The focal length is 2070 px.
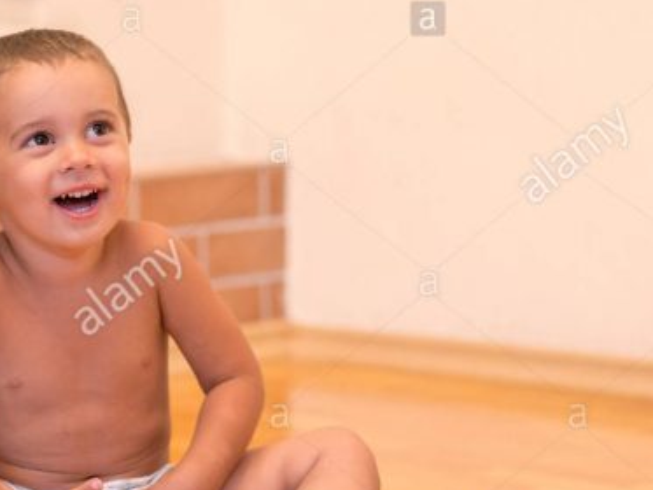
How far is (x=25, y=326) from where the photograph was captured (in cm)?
151

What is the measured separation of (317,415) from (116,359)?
69 centimetres

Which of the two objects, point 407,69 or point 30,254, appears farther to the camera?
point 407,69

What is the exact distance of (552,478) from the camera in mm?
1866

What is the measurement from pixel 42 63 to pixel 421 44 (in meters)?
1.05

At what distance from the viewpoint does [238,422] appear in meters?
1.50

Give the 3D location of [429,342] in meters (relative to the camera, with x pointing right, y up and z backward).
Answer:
(0.12, -0.12, -2.48)

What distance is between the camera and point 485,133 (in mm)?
2413

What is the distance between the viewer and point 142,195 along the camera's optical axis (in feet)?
8.05

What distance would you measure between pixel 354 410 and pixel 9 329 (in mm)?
767

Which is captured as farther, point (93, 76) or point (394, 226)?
point (394, 226)

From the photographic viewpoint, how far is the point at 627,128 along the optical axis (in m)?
2.29

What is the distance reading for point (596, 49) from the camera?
7.56ft

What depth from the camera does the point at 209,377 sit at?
1.55 metres

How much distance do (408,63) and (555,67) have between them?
21 cm

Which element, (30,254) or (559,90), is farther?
(559,90)

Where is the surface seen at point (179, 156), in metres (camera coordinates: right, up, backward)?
(-0.19, 0.11, -2.62)

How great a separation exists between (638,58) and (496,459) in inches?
21.4

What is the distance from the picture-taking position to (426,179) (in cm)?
248

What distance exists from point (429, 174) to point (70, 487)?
1044 mm

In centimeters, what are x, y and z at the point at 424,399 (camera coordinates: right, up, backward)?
(11, -17, -227)
